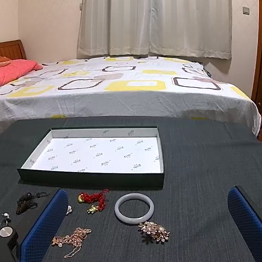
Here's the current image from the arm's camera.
| the table at (209, 176) depth from viewpoint | 15.4 in |
| the red-and-gold charm at (93, 199) vs point (60, 81) closest | The red-and-gold charm at (93, 199) |
| distance from camera to the flower brooch at (154, 232) | 10.7 in |
| further back: the bed at (97, 92) or the empty white-lined tray at (34, 159) | The bed |
| z offset point (57, 96) from point (158, 161) | 13.6 in |
| which farther point (157, 0) vs point (88, 251) | Point (157, 0) |
| Euclidean point (88, 251)–the flower brooch at (154, 232) | 4.2 in |
